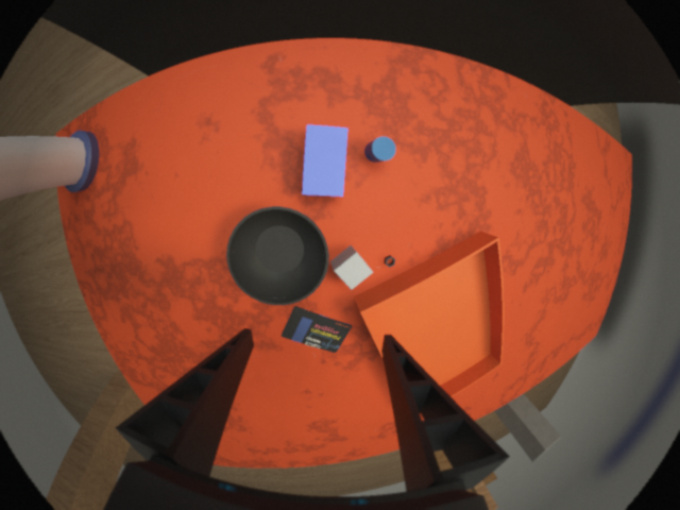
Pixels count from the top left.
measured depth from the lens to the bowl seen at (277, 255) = 26.9 centimeters
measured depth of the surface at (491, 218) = 30.5 centimeters
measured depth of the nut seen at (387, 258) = 28.9 centimeters
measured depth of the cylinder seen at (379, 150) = 22.5 centimeters
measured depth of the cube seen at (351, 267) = 25.7 centimeters
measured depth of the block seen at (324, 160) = 22.1 centimeters
